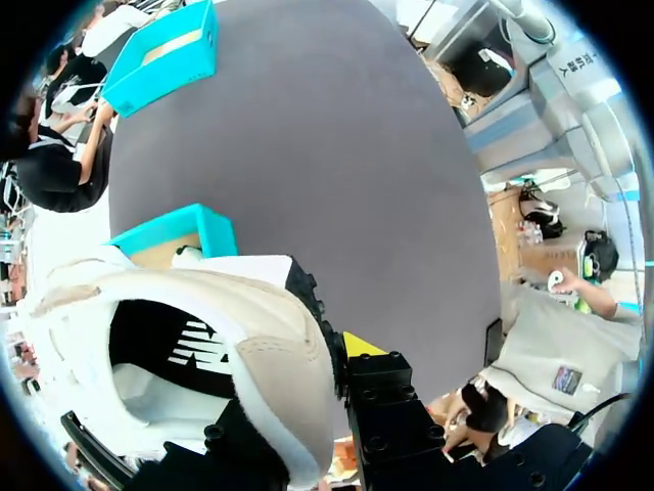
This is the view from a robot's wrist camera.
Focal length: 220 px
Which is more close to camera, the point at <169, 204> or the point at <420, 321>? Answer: the point at <169, 204>
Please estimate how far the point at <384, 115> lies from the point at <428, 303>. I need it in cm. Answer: 45.0 centimeters
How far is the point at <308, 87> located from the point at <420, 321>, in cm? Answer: 59.8 centimeters
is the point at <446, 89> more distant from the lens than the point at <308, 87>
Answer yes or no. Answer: yes
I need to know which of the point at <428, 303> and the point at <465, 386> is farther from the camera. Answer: the point at <465, 386>
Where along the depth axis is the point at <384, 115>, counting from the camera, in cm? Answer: 42.7 centimeters
